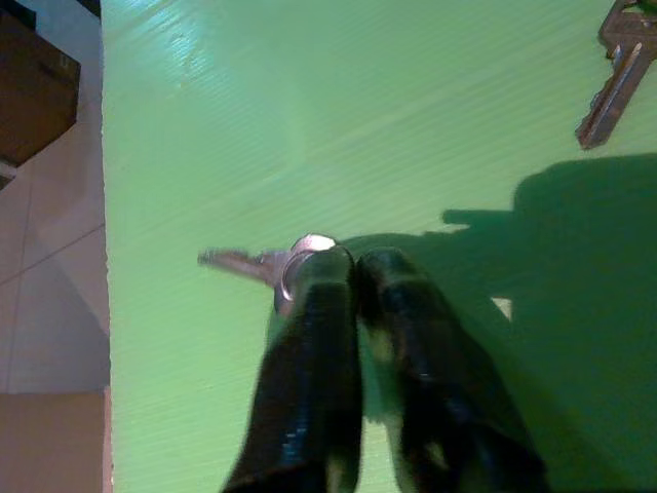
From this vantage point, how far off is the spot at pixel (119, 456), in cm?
around 15.9 cm

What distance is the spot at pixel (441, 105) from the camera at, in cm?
around 13.4 cm

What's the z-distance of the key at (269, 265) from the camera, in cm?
around 14.0 cm

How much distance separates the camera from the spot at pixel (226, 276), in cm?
around 15.1 cm

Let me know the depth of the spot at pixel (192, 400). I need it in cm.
around 14.6 cm

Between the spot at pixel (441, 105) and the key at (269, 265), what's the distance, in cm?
around 7.8 cm

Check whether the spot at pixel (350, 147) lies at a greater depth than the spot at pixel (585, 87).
yes

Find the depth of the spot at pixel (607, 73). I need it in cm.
around 11.5 cm

